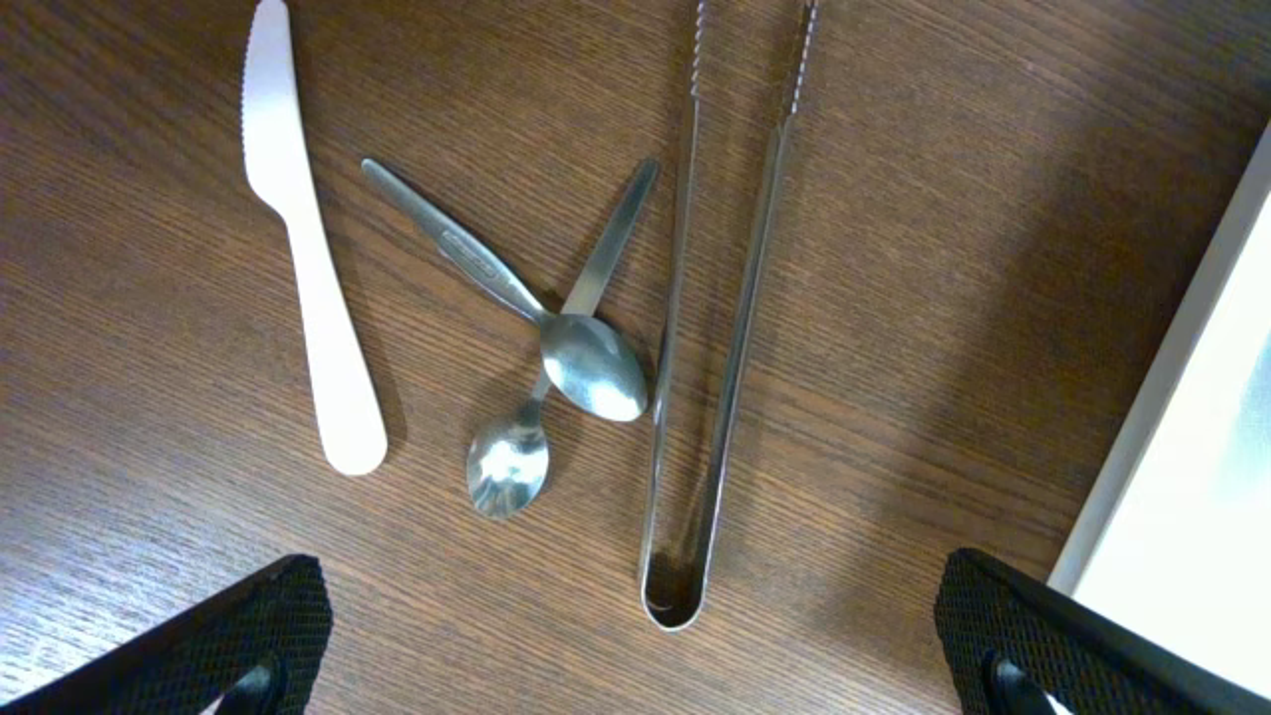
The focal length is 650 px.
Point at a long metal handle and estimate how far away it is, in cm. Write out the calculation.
Pixel: (461, 247)
Edge pixels: (365, 159), (541, 319)
Apparent size = √((541 - 365)² + (319 - 159)²) = 238 px
Actual size ≈ 8.6 cm
Distance = focal length · actual size / apparent size = 650 · 8.6 / 238 = 23.5 cm
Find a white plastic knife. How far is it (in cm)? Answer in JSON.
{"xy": [346, 406], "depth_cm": 22.4}
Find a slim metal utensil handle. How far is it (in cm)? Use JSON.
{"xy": [672, 616], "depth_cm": 23.0}
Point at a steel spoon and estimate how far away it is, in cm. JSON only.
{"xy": [509, 443], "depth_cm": 22.7}
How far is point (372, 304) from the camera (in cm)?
23.0
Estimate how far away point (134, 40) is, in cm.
23.0
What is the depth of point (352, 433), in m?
0.224
